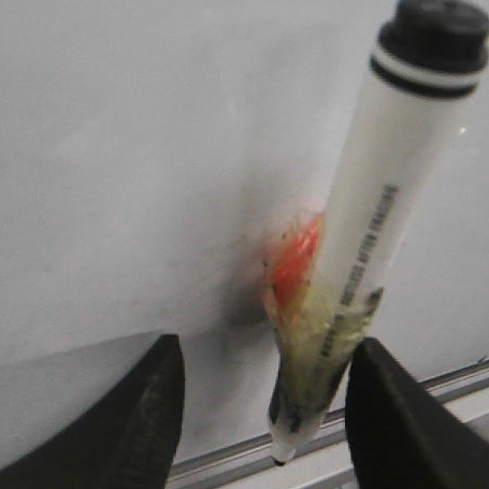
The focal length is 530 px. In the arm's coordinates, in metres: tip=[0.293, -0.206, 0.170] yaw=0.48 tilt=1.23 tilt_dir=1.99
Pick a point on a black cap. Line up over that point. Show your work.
Black cap: at (437, 31)
Where the gripper would land: (268, 373)
Offset right in the picture ≈ 0.004 m
Offset up in the picture ≈ -0.002 m
Picture right, in the arm's axes = (cos(yaw), sin(yaw)) = (cos(0.48), sin(0.48)) = (0.887, 0.462)
Picture up, in the arm's axes = (-sin(yaw), cos(yaw)) = (-0.462, 0.887)
Move = offset right * picture right + offset up * picture up = 0.004 * (0.887, 0.462) + (-0.002) * (-0.462, 0.887) = (0.004, 0.000) m
Goal = tip + move = (0.293, -0.206) + (0.004, 0.000) = (0.297, -0.206) m
Distance to move = sqrt(0.004^2 + 0.000^2) = 0.004 m
Lined up already (within 0.02 m)? 0.004 < 0.02, so yes
